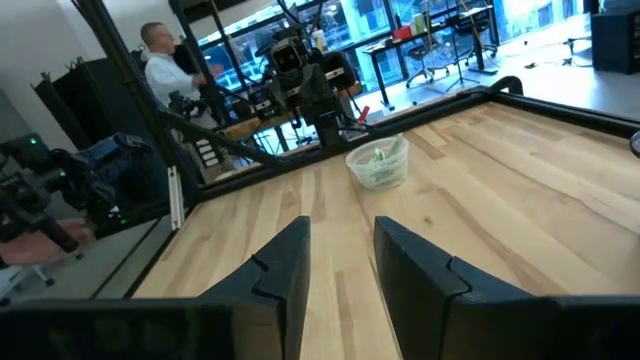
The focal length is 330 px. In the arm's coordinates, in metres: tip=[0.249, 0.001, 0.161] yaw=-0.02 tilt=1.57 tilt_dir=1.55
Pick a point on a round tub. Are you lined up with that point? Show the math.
Round tub: at (378, 163)
Going straight down, the gripper lands: below the image
Gap right in the image: about 0.038 m
Gap up in the image: about 0.372 m
Image right, in the arm's axes = (cos(yaw), sin(yaw)) = (cos(-0.02), sin(-0.02)) = (1.000, -0.020)
Image up, in the arm's axes = (-sin(yaw), cos(yaw)) = (0.020, 1.000)
Move = gap right * image right + gap up * image up = 0.038 * (1.000, -0.020) + 0.372 * (0.020, 1.000) = (0.045, 0.371) m
Goal = tip + move = (0.249, 0.001) + (0.045, 0.371) = (0.294, 0.372) m
Distance to move = sqrt(0.045^2 + 0.371^2) = 0.374 m
Lined up (within 0.02 m)? 0.374 >= 0.02, so no
